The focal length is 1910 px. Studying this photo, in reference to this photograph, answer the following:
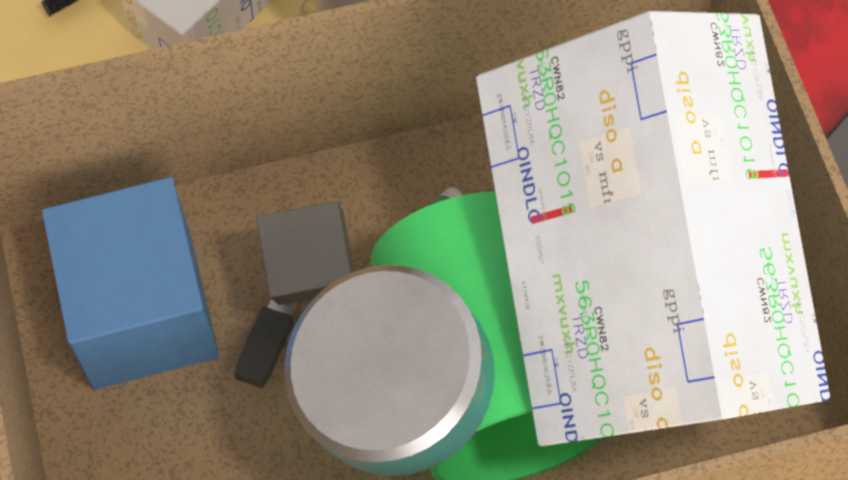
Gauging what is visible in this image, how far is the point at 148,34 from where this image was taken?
100.6cm

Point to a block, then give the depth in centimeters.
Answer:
[129, 283], 88.5 centimeters

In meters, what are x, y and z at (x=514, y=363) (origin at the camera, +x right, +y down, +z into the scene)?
(0.039, 0.053, 0.819)

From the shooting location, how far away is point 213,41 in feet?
2.88

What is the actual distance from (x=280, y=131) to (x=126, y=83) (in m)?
0.10

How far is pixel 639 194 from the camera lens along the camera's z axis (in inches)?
29.43

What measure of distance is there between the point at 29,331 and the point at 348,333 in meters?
0.21

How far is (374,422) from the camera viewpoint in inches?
30.93

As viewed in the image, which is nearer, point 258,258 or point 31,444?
point 31,444

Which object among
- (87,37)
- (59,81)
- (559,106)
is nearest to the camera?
(559,106)

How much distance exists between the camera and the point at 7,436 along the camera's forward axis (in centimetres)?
79.3

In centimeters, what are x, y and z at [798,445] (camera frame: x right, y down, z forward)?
(15.3, 8.4, 78.4)

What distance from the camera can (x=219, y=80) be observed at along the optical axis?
0.90 meters

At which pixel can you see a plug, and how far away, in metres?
(265, 344), 0.925 metres

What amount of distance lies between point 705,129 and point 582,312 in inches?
3.55

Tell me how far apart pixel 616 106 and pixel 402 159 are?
244 millimetres

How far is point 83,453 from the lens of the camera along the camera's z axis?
90.9cm

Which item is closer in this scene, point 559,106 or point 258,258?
point 559,106

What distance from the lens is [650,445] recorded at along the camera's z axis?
90.9 cm
